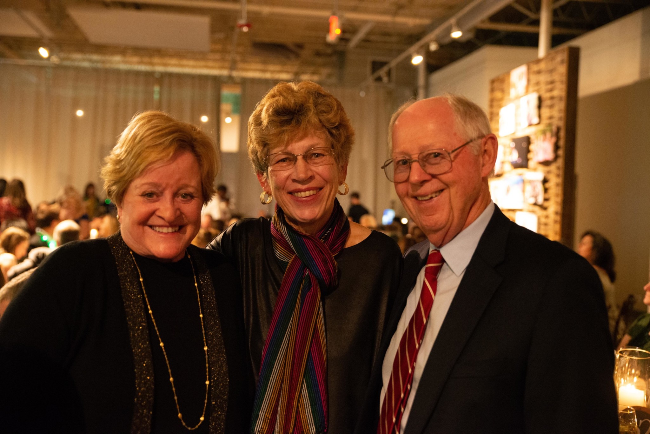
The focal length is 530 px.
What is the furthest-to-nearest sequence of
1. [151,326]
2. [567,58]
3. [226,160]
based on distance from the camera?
[226,160]
[567,58]
[151,326]

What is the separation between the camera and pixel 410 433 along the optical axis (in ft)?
4.43

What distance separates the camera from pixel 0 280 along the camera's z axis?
136 inches

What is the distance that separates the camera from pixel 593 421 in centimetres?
118

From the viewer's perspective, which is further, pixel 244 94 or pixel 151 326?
pixel 244 94

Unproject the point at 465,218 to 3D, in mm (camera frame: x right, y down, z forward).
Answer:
(409, 4, 1551)

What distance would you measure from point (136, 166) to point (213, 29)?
35.2 feet

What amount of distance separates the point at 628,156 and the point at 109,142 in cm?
1104

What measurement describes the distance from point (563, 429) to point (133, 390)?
1.06m

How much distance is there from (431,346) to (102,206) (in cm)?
1133

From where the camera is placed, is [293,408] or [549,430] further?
[293,408]

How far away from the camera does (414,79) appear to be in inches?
543

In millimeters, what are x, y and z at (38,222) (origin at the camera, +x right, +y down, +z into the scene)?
(-3344, 59, 6223)

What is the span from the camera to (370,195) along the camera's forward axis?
44.6 ft

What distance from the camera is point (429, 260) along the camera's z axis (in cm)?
160

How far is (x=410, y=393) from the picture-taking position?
1.45 meters

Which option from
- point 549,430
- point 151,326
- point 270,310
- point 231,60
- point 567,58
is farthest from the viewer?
point 231,60

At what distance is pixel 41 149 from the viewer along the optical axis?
1266 centimetres

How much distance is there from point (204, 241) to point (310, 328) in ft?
9.80

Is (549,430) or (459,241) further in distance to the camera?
(459,241)

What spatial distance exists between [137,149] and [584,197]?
931 cm

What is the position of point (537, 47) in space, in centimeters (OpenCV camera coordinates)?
(423, -336, 1060)

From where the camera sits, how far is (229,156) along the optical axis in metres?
13.8
